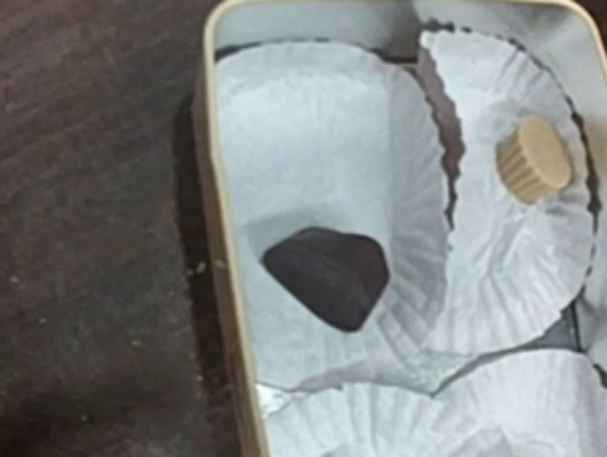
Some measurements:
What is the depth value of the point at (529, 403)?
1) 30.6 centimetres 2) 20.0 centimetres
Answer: 2
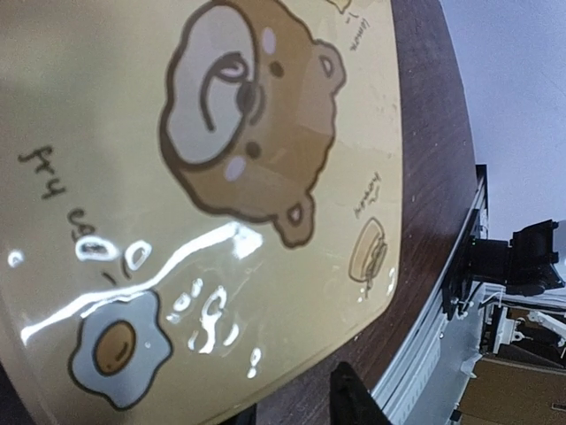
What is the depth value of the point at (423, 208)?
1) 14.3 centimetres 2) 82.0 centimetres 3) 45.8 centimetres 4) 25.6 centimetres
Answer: 4
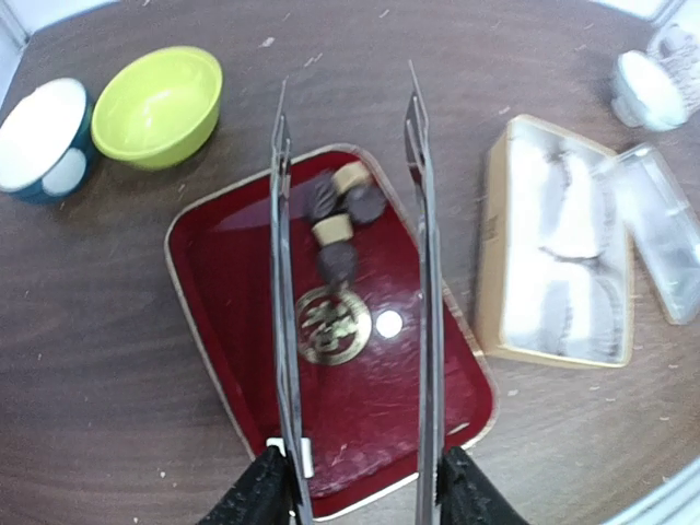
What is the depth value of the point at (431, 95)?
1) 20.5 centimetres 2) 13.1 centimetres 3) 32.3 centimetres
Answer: 3
